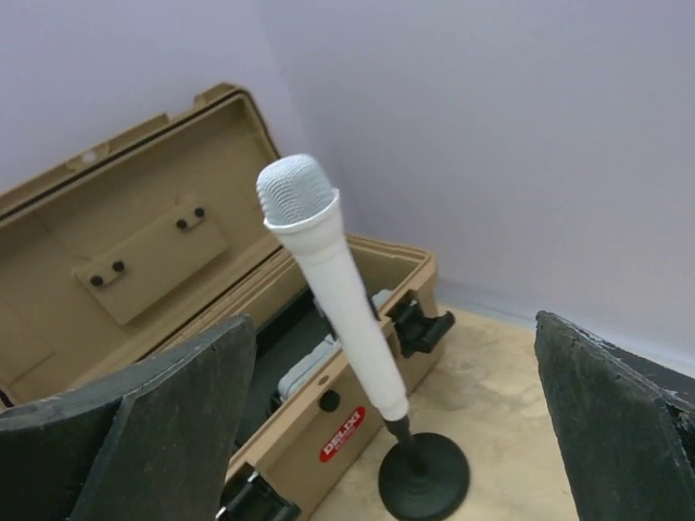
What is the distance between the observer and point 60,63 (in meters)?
0.579

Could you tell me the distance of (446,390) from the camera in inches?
25.05

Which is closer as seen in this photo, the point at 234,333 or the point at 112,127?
the point at 234,333

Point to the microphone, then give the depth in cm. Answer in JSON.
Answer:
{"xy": [337, 286], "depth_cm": 31.9}

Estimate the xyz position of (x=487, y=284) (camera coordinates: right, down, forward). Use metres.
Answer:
(0.221, 0.039, 0.728)

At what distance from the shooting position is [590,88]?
17.21 inches

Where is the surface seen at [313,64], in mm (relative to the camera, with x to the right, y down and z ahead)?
(-48, -283, 690)

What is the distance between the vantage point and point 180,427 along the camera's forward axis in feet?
0.345

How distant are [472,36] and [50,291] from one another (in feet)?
1.812

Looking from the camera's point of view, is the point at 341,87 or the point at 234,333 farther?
the point at 341,87

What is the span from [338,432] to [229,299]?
24.3cm

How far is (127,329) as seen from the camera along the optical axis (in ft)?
2.063

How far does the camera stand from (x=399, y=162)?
27.31 inches

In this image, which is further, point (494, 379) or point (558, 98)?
point (494, 379)

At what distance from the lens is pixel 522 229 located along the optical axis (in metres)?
0.606

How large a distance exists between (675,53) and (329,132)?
49.6 centimetres

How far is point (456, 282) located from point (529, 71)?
0.386 meters

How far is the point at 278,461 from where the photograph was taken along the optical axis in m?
0.485
